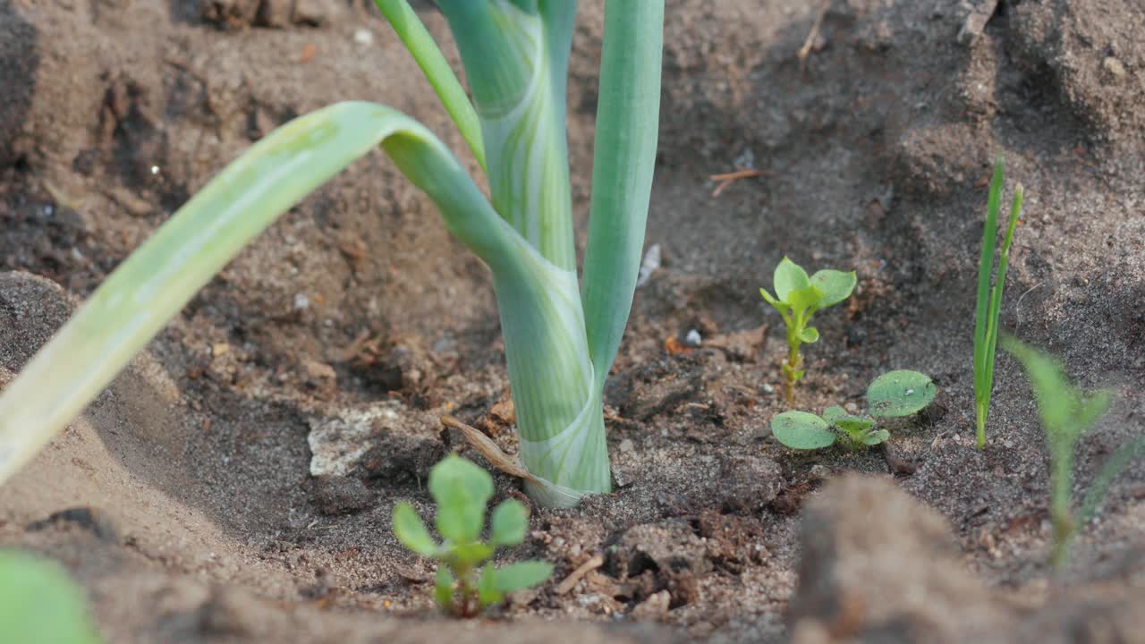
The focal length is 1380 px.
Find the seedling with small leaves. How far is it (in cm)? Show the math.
Position in the image: (852, 427)
Opposite edges: (780, 441), (935, 387)
Size in the image = sqrt((935 - 780)**2 + (441 - 387)**2) = 164 px
Actual size ~ 3.6 cm
Distance = focal length * actual size / size in the image = 1380 * 3.6 / 164 = 30.3 cm
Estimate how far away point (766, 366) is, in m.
0.360
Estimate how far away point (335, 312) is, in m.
0.396
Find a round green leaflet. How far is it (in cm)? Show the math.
Position in the image: (900, 394)
Opposite edges: (867, 402), (937, 387)
Size in the image = sqrt((937 - 867)**2 + (402 - 387)**2) = 72 px
Actual size ~ 1.6 cm
Distance = focal length * actual size / size in the image = 1380 * 1.6 / 72 = 30.7 cm
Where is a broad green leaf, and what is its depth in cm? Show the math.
Position in the image: (461, 497)
Opposite edges: (454, 453), (464, 542)
Size in the image = sqrt((464 - 454)**2 + (542 - 453)**2) = 90 px
Actual size ~ 1.6 cm
Distance = focal length * actual size / size in the image = 1380 * 1.6 / 90 = 24.5 cm
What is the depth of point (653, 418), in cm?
34.1
